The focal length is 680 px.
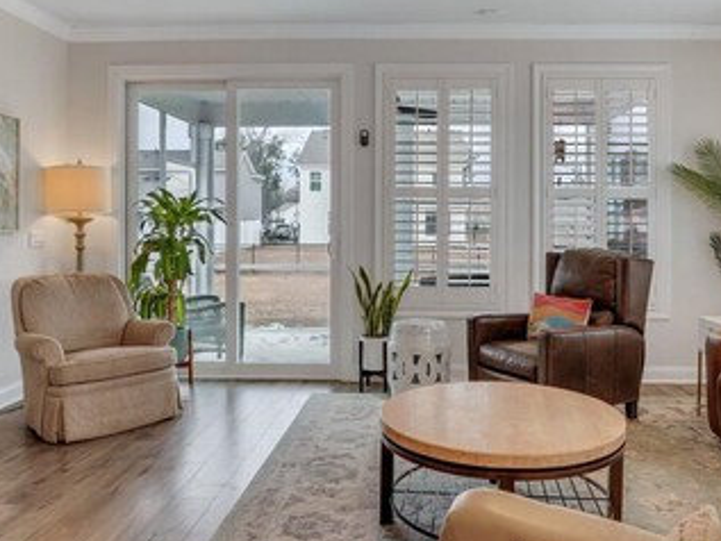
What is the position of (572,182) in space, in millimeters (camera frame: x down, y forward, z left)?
(-657, 4887, -1582)

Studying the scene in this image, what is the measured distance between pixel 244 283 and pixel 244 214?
0.52 metres

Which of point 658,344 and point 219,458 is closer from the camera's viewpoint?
point 219,458

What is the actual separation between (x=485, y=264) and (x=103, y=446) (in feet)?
9.11

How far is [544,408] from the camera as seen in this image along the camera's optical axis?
2648 mm

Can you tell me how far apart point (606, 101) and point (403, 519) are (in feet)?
11.3

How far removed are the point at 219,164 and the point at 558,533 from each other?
433 cm

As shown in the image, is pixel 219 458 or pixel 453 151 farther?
pixel 453 151

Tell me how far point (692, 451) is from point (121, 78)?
15.1ft

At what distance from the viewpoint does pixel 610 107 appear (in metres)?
4.81

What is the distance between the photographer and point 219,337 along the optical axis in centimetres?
536

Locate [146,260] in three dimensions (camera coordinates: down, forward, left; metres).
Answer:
(-0.09, 5.07, 1.53)

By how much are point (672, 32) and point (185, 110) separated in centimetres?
373

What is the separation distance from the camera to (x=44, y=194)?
4817 millimetres

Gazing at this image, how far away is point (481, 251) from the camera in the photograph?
502cm

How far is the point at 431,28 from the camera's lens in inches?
191

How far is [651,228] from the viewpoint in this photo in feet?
15.9

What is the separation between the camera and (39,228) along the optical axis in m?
4.89

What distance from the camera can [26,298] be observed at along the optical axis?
4.04 m

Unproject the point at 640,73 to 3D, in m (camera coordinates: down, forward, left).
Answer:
(-1.46, 4.75, -2.07)

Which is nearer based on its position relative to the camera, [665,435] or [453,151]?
[665,435]
